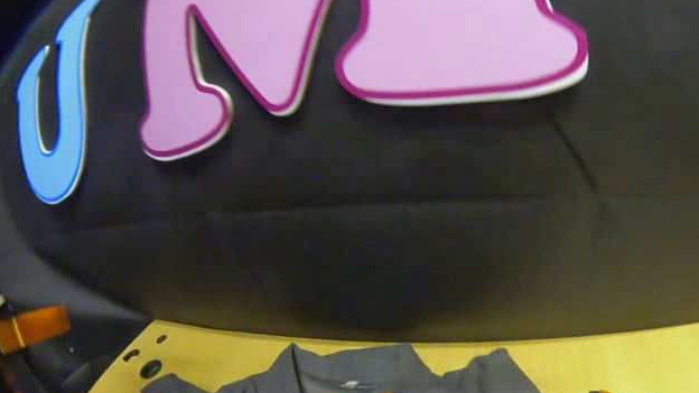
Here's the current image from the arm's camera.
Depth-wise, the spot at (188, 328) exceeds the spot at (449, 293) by 269 mm.
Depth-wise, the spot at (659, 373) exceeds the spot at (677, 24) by 95 mm.
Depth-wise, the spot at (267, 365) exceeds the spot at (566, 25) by 279 mm.
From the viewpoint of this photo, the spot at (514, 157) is 230 mm away.
